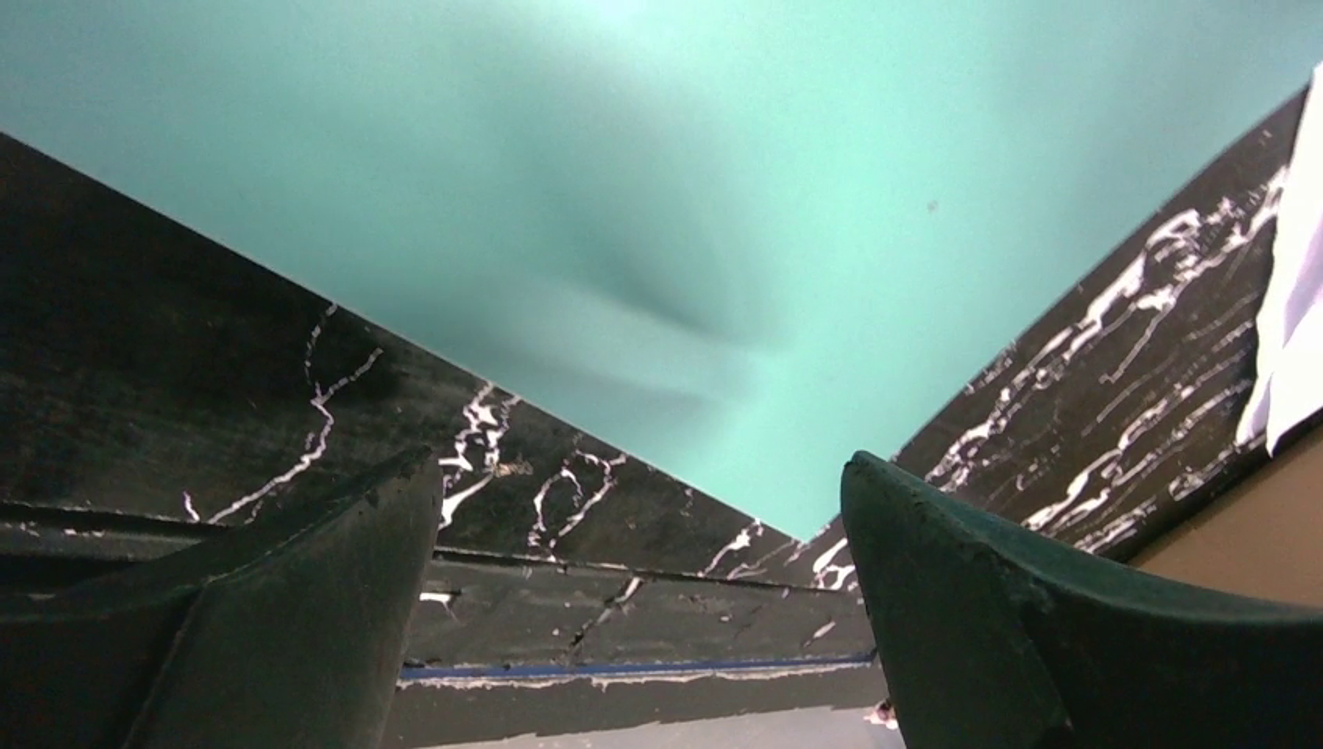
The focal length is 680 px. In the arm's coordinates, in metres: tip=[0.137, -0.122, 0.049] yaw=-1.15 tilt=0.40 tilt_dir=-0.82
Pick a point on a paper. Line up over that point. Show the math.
Paper: pixel (1287, 386)
Going straight down, the gripper lands at: (590, 366)
Offset right in the picture: about 0.391 m
Offset up in the picture: about -0.135 m
Picture right, in the arm's axes = (cos(yaw), sin(yaw)) = (cos(-1.15), sin(-1.15)) = (0.408, -0.913)
Picture up, in the arm's axes = (-sin(yaw), cos(yaw)) = (0.913, 0.408)
Move = offset right * picture right + offset up * picture up = 0.391 * (0.408, -0.913) + (-0.135) * (0.913, 0.408) = (0.036, -0.412) m
Target = tip + move = (0.137, -0.122) + (0.036, -0.412) = (0.173, -0.534) m
Length of the move = sqrt(0.036^2 + (-0.412)^2) = 0.414 m
Already lined up (within 0.02 m)? 0.414 >= 0.02, so no
